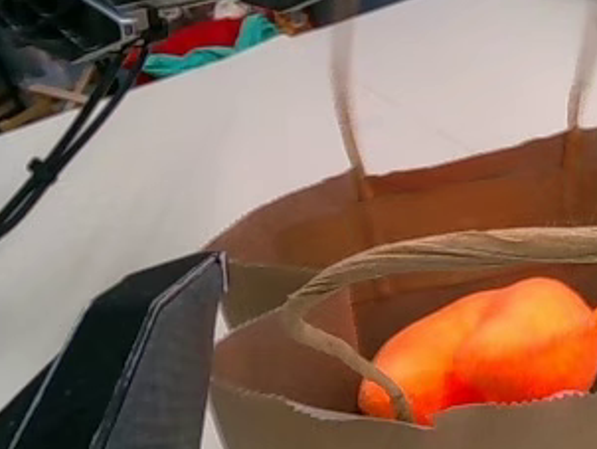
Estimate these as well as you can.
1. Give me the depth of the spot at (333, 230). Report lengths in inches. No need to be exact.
11
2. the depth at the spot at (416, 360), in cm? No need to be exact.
25
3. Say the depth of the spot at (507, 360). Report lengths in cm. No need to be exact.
24
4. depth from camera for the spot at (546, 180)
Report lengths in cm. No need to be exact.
27
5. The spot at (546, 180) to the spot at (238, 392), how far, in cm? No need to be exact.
15
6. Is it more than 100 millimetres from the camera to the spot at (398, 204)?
yes
